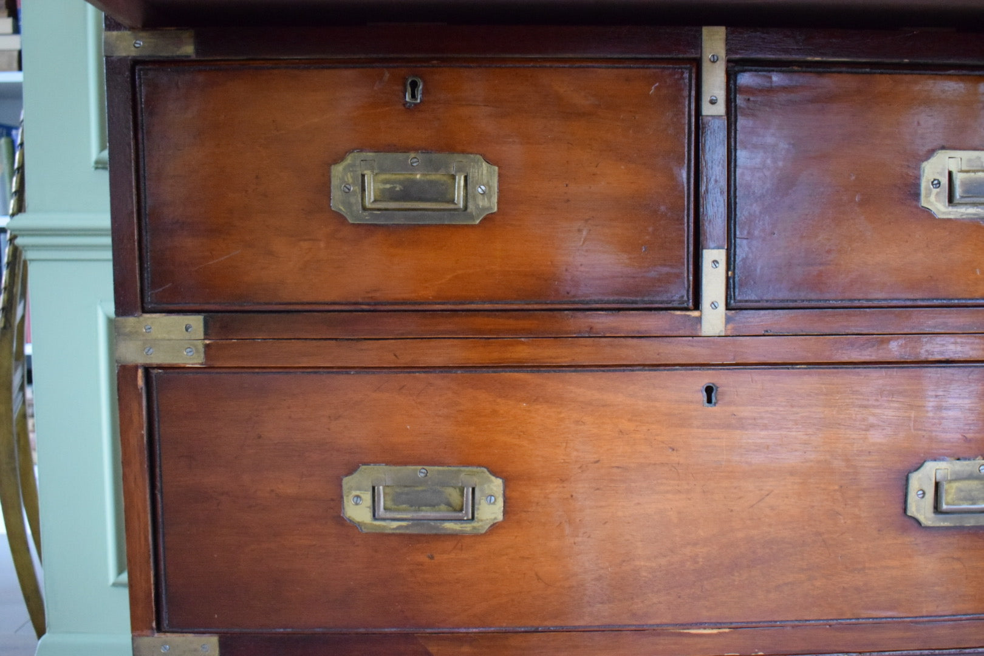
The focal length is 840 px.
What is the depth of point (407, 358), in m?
0.60
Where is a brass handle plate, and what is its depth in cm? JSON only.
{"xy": [414, 188], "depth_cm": 58.8}
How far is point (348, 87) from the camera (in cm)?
58.5
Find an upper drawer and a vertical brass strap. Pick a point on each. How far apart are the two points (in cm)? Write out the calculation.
Upper drawer: at (499, 114), depth: about 58.6 cm
Vertical brass strap: at (714, 71), depth: about 58.3 cm
Offset in the image plane: about 15.1 cm
Depth offset = 58.6 - 58.3 = 0.3 cm
Straight-line distance = sqrt(offset in the image plane^2 + depth offset^2) = sqrt(15.1^2 + 0.3^2) = 15.1 cm
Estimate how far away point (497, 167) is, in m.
0.59
